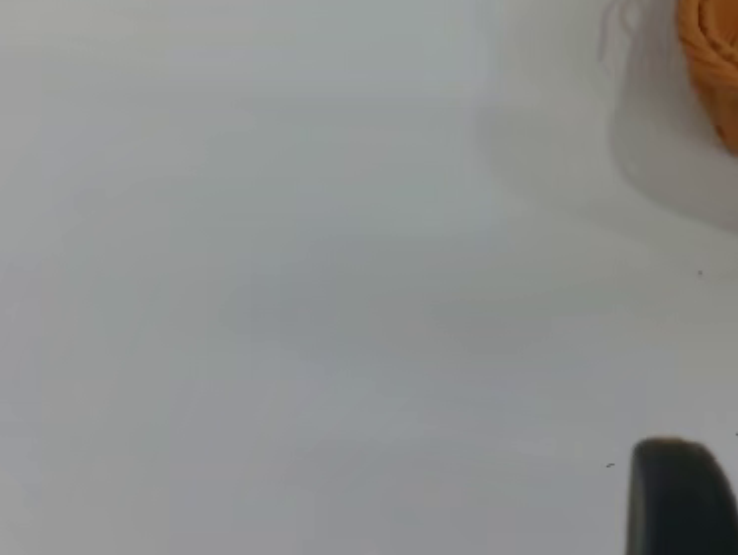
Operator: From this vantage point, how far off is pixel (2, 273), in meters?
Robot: Around 0.518 meters
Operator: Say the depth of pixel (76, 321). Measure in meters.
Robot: Around 0.508 meters
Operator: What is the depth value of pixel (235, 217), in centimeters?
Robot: Around 52.7 centimeters
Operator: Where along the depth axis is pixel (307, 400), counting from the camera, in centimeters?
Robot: Around 49.1 centimeters
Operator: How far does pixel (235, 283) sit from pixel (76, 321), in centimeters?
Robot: Around 6.5 centimeters
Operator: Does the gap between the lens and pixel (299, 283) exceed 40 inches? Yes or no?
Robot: No
